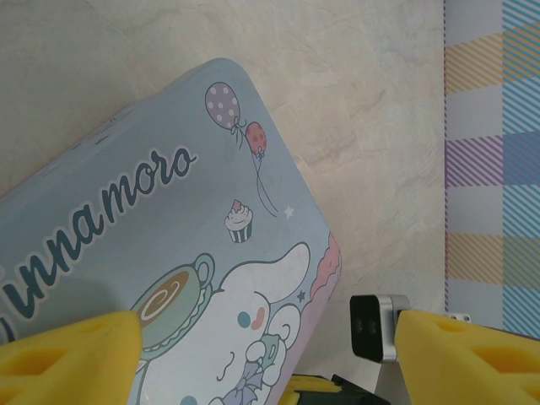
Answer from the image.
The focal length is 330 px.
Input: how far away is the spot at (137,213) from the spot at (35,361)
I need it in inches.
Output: Best guess: 1.7 inches.
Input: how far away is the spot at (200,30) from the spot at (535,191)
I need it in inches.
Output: Best guess: 23.7 inches.
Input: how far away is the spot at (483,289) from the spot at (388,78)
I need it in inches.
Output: Best guess: 17.4 inches.
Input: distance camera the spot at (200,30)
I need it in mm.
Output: 204 millimeters, roughly.
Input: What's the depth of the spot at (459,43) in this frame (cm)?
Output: I'd estimate 60.7 centimeters.
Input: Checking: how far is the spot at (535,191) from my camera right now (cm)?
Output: About 54.3 centimeters.
